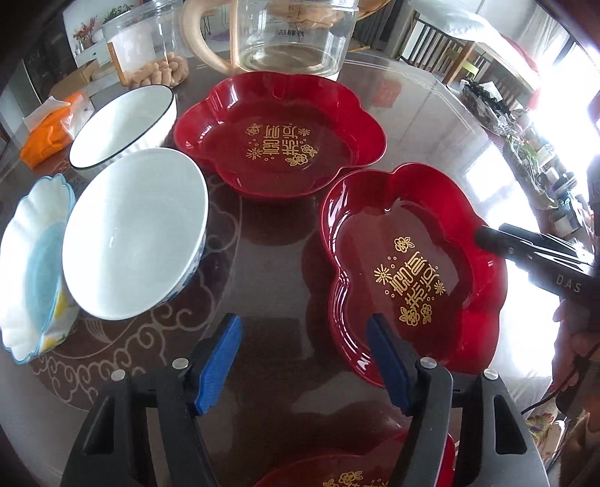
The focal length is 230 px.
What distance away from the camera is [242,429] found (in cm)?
12.1

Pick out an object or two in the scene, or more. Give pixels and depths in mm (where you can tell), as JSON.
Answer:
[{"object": "tilted blue-and-white bowl", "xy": [135, 232], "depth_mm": 134}, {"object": "orange tissue pack", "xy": [52, 126]}, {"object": "scalloped pale-blue dish", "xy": [32, 262]}, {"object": "black-rimmed white bowl", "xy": [124, 126]}, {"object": "glass kettle", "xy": [296, 32]}]

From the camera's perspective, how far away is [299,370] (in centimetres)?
14.1

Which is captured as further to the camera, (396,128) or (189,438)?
(396,128)

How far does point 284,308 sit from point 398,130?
24.8cm

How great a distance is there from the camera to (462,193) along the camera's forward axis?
0.535 feet

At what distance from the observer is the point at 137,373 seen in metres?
0.121

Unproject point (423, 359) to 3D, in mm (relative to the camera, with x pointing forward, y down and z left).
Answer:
(74, 39, -46)

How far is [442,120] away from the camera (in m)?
0.276

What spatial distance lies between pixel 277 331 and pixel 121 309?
0.323 feet

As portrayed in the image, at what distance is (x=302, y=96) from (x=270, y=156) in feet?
0.291

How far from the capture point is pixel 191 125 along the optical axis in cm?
15.9

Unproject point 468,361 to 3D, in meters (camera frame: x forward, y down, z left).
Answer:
(0.131, 0.080, -0.127)

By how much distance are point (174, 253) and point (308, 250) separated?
0.093 meters

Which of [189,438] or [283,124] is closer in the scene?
[189,438]

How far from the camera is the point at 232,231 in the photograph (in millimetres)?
166

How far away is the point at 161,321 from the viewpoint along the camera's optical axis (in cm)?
13.7
